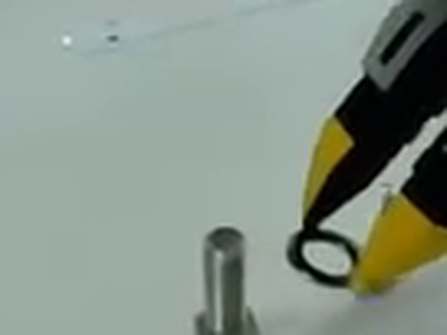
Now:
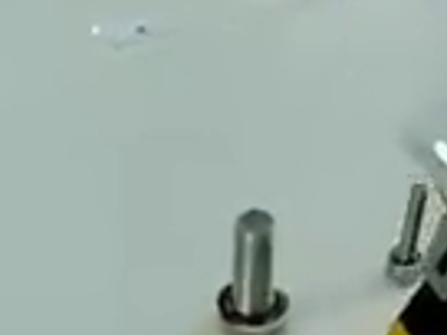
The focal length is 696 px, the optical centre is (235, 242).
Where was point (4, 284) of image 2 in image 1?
out of view
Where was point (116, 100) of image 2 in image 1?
[90, 109]
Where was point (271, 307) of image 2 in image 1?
[244, 324]
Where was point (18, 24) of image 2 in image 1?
out of view
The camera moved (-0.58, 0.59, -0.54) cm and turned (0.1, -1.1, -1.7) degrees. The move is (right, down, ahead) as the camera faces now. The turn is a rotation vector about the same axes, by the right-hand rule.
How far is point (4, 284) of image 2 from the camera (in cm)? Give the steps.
Match in image 1: out of view, so can't triangulate
Depth: about 37.6 cm
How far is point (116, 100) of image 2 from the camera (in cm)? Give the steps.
Match in image 1: (90, 109)
Lens distortion: small
Corrected for the turn = (90, 109) rotated by (-0.1, 1.1, 1.7) degrees = (108, 107)
Parallax in x = 108 - 116 = -8 px, too small to triangulate
Depth: about 53.1 cm
